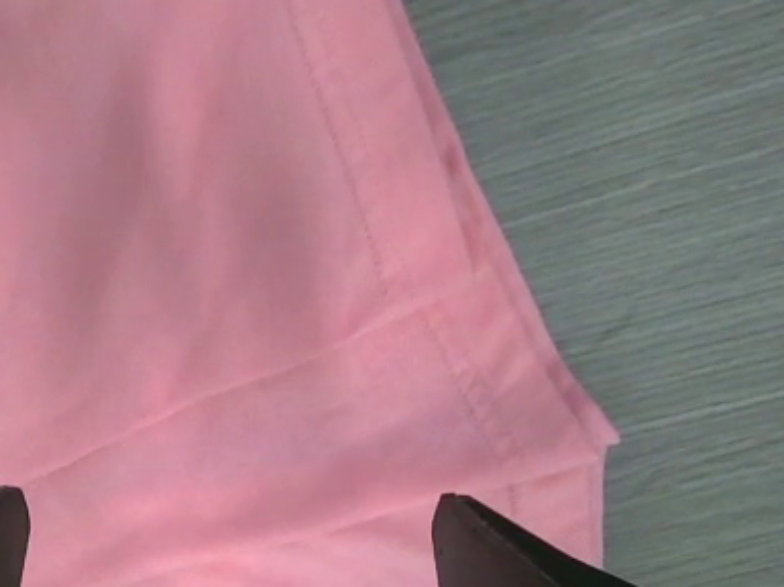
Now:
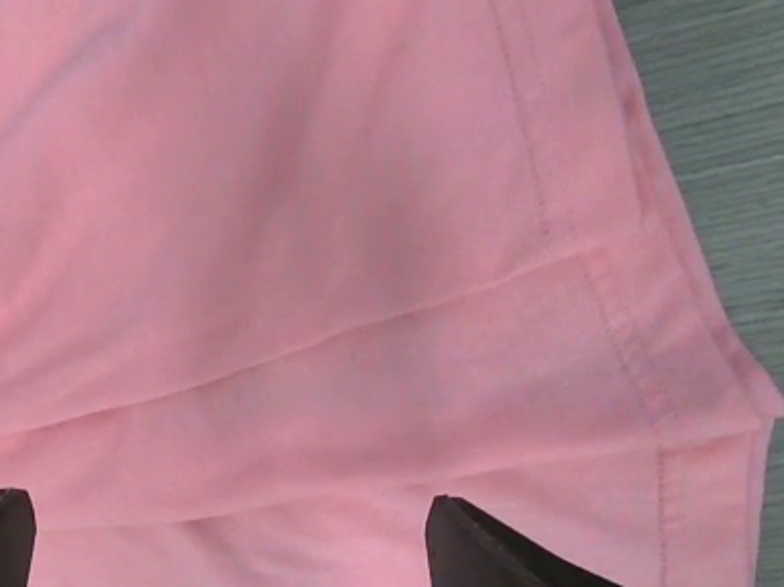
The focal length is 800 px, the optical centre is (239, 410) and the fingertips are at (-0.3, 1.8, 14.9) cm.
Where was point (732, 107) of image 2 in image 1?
[545, 155]
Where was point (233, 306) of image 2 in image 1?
[76, 389]
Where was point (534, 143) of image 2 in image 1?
[364, 205]
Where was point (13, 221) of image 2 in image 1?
out of view
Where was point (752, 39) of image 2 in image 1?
[558, 91]
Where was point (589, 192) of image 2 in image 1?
[422, 249]
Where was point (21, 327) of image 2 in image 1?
out of view
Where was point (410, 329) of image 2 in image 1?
[262, 393]
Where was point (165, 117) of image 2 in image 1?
out of view
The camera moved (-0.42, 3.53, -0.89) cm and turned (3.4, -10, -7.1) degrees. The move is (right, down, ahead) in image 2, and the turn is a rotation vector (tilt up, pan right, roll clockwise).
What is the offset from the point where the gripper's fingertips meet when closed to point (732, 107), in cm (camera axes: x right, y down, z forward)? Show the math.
Same point in image 1: (545, 155)
Lens distortion: small
Corrected for the turn = (545, 155) rotated by (-3.4, 10, 7.1) degrees = (741, 237)
Shift in y = 237 - 107 = 130 px
Pixels from centre = 237 - 410 = -173 px
Depth = (focal length × move down - pixels from centre × move ahead) / shift = (800 × 3.53 - (-173) × (-0.89)) / 130 = (2824 - 153.97) / 130 = 2670.03 / 130 = 20.5 cm
Right of the camera ≈ 12.8 cm
Down from the camera ≈ -7.9 cm
From the fingertips = (right, down, depth) - fingertips = (12.8, -7.9, 20.5) - (-0.3, 1.8, 14.9) = (13.1, -9.7, 5.6) cm
Between the fingers? no
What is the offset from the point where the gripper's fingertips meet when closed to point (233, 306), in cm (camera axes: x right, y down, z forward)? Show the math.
Same point in image 1: (76, 389)
Lens distortion: small
Corrected for the turn = (76, 389) rotated by (-3.4, 10, 7.1) degrees = (218, 425)
Shift in y = 425 - 306 = 119 px
Pixels from centre = 425 - 410 = 15 px
Depth = (focal length × move down - pixels from centre × move ahead) / shift = (800 × 3.53 - 15 × (-0.89)) / 119 = (2824 - (-13.35)) / 119 = 2837.35 / 119 = 23.8 cm
Right of the camera = (x - centre x) × depth / focal length = (233 - 239) × 23.8 / 800 = -0.2 cm
Down from the camera = (y - centre y) × depth / focal length = (306 - 410) × 23.8 / 800 = -3.1 cm
From the fingertips = (right, down, depth) - fingertips = (-0.2, -3.1, 23.8) - (-0.3, 1.8, 14.9) = (0.1, -4.9, 8.9) cm
Between the fingers? no
